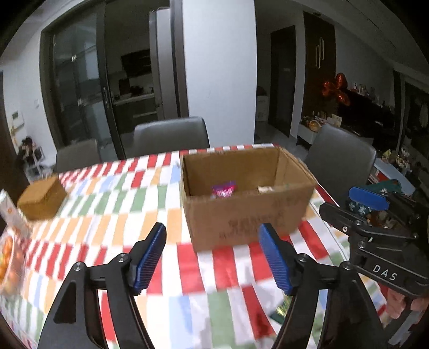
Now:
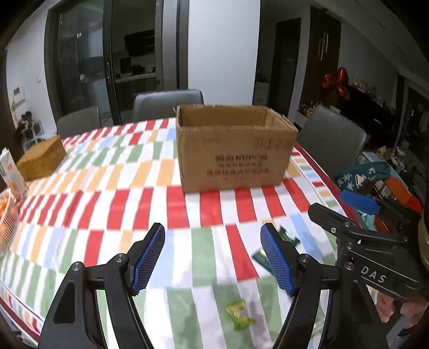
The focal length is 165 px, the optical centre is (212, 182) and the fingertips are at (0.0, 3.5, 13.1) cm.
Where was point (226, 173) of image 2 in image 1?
[240, 233]
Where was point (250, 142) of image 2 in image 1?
[266, 204]
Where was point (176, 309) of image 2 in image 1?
out of view
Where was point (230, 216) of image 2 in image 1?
[245, 276]
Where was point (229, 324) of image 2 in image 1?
out of view
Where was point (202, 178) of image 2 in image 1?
[214, 241]
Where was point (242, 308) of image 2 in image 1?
out of view
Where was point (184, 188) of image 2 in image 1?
[195, 247]
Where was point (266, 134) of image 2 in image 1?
[284, 194]
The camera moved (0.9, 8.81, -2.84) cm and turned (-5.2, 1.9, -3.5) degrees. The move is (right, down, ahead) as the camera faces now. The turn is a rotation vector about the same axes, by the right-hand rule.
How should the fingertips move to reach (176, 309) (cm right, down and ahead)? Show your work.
Same point in image 1: out of view, so can't triangulate
Depth ≈ 18.2 cm
Right of the camera ≈ -5.2 cm
Down from the camera ≈ 18.3 cm
Offset = (right, down, depth) − fingertips = (-5.2, 18.3, 18.2) − (0.0, 3.5, 13.1) = (-5.2, 14.8, 5.1) cm
Would the fingertips close on that exact spot? no
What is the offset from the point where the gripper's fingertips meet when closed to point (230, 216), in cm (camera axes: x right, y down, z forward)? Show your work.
Same point in image 1: (245, 276)
Lens distortion: too large to triangulate
Depth ≈ 31.4 cm
Right of the camera = (x − centre x) × depth ÷ focal length = (230 − 212) × 31.4 ÷ 165 = 3.4 cm
Down from the camera = (y − centre y) × depth ÷ focal length = (216 − 182) × 31.4 ÷ 165 = 6.5 cm
Offset = (right, down, depth) − fingertips = (3.4, 6.5, 31.4) − (0.0, 3.5, 13.1) = (3.4, 3.0, 18.3) cm
Would the fingertips close on that exact spot? no
